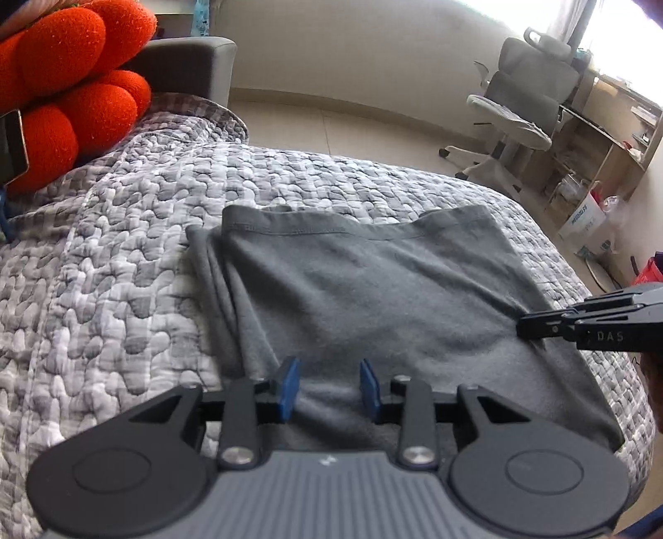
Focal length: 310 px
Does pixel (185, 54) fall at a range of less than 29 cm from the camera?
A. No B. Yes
A.

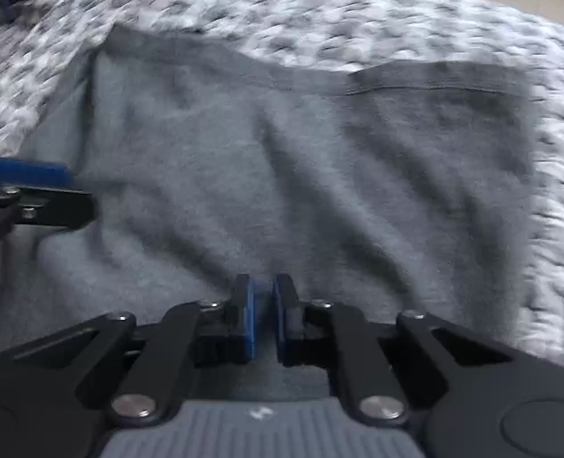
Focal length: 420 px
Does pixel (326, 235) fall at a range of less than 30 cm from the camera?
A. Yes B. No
A.

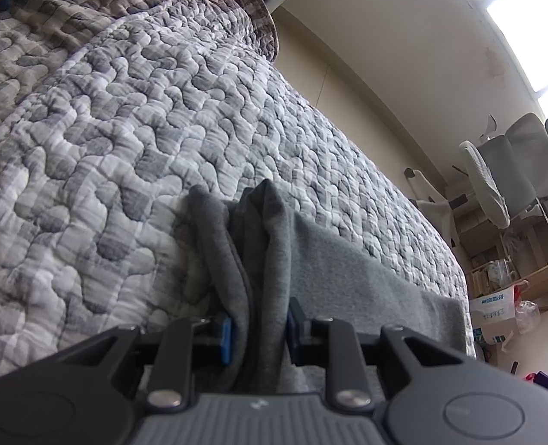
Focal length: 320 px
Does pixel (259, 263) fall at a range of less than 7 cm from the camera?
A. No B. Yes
A.

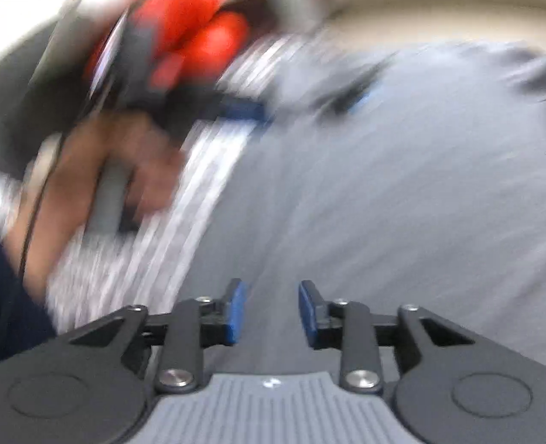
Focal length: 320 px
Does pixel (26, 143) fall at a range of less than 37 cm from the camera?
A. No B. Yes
A.

